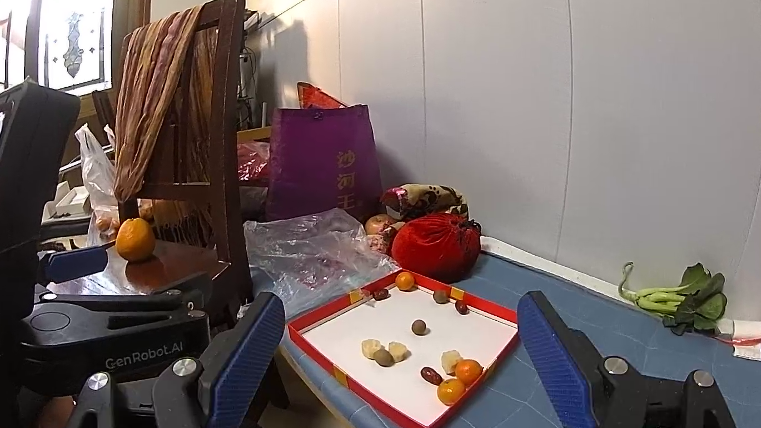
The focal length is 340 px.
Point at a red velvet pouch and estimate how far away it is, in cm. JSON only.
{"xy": [439, 248], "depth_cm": 63.1}
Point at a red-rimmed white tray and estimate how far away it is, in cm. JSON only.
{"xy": [328, 333], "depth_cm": 49.1}
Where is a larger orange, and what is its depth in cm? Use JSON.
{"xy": [134, 242], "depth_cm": 50.4}
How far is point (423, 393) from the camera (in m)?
0.376
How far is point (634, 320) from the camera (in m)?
0.464
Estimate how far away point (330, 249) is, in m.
0.636
